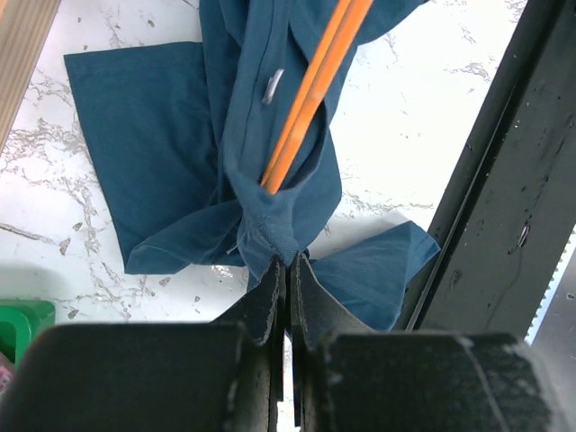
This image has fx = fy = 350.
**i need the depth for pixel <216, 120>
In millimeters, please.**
Maybe 305 millimeters.

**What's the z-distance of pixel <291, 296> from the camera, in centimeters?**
Somewhere near 10.1 centimeters.

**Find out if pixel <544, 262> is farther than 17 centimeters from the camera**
Yes

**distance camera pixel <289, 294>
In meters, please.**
Pixel <289, 294> sits about 0.104 meters away.

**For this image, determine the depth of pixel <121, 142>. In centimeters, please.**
It's about 30.8 centimeters away.

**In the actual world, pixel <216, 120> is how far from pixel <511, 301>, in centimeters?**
Around 34.8 centimeters, point to point.

